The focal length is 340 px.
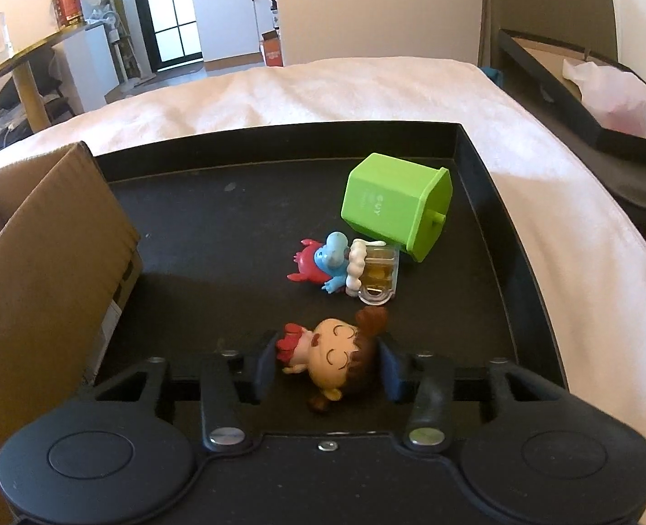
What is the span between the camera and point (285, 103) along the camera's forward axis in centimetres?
41.2

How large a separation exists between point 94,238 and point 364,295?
0.15 meters

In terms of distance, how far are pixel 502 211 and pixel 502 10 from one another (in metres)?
0.62

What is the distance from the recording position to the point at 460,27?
118.6cm

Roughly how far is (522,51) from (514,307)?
533 mm

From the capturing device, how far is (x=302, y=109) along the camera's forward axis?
0.39m

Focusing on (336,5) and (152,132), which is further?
(336,5)

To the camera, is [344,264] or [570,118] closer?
[344,264]

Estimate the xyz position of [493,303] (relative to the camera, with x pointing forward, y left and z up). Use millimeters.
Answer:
(175, -97, -24)

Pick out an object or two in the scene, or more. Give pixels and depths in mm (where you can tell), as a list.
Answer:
- girl figurine (335, 357): 120 mm
- clear mug (378, 275)
- tipped green bin (398, 212): 175 mm

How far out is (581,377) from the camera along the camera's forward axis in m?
0.13

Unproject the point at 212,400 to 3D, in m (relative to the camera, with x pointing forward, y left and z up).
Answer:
(0.069, 0.025, -0.031)

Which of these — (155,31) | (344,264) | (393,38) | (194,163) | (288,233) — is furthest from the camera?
(155,31)

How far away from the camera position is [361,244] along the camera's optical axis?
18.3 cm

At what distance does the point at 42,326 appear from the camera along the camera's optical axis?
0.11 m

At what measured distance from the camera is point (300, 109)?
38.9 centimetres

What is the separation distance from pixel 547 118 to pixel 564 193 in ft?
0.87

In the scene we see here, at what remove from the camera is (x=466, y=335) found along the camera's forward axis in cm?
16.5
